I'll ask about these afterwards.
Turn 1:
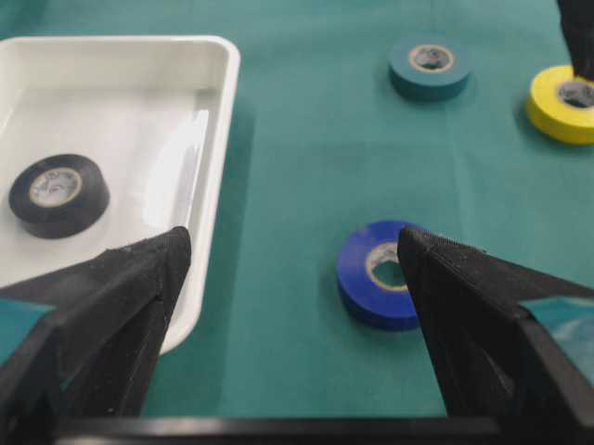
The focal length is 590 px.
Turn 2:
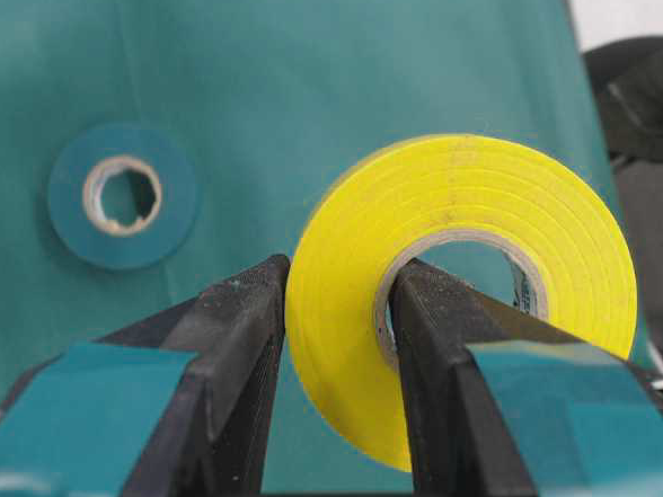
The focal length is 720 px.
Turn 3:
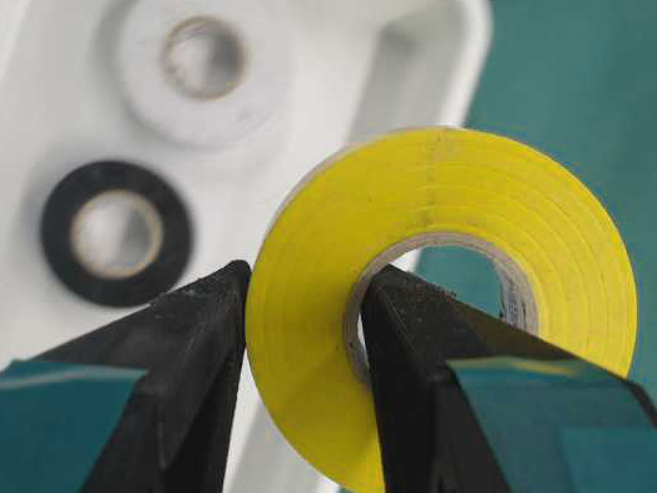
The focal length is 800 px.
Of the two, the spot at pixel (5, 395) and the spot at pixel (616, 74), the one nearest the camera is the spot at pixel (5, 395).
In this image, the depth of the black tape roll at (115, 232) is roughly 0.349 meters.
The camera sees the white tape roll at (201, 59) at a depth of 0.352 meters.
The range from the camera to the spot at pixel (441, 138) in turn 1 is 0.480 meters.
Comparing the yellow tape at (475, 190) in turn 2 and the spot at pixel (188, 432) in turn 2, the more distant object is the yellow tape at (475, 190) in turn 2.
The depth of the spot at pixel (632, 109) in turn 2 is 0.684 meters.
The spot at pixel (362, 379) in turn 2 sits 0.149 meters from the camera.
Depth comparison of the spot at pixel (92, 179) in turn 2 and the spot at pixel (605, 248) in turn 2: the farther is the spot at pixel (92, 179) in turn 2.
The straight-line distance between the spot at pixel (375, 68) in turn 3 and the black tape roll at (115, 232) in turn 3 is 0.141 meters.
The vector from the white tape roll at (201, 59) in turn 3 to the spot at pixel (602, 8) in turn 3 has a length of 0.191 meters.
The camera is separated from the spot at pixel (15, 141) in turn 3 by 0.362 meters.
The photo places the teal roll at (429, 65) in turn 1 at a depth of 0.515 meters.
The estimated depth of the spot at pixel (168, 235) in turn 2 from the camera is 0.357 meters.
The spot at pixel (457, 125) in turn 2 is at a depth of 0.386 meters.
